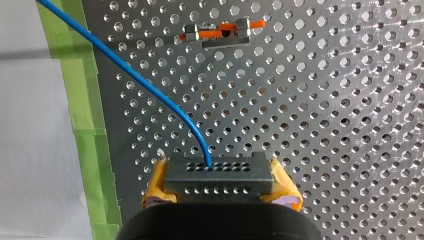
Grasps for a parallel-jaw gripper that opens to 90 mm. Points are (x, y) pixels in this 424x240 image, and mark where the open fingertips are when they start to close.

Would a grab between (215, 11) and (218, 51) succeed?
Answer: Yes

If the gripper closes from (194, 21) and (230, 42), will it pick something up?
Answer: No

